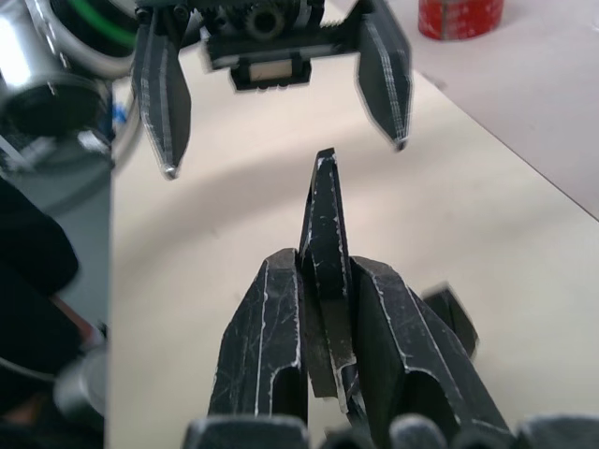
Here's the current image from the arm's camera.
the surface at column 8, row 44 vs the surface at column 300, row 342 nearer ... surface at column 300, row 342
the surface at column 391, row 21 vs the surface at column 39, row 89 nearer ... surface at column 391, row 21
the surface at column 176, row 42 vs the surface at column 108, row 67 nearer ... surface at column 176, row 42
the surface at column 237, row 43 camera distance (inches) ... 5.7
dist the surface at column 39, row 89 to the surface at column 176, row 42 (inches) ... 5.9
